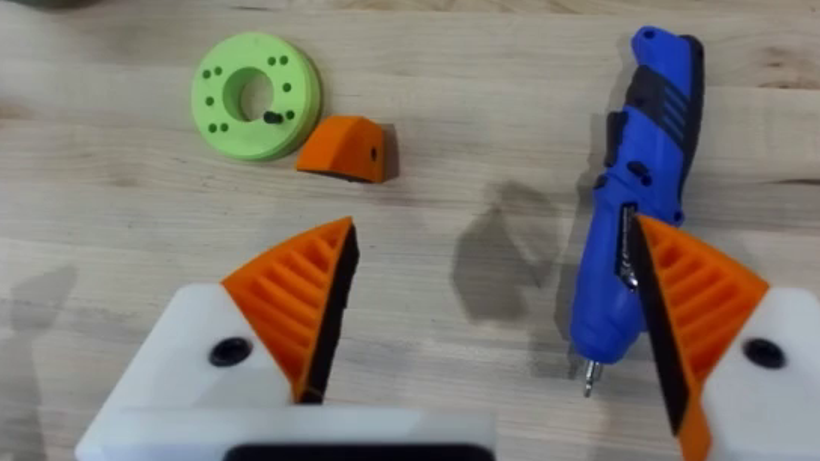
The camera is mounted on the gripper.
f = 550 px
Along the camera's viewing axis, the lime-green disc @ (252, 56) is 0.38 metres out.
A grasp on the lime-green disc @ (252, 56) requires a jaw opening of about 0.09 metres.
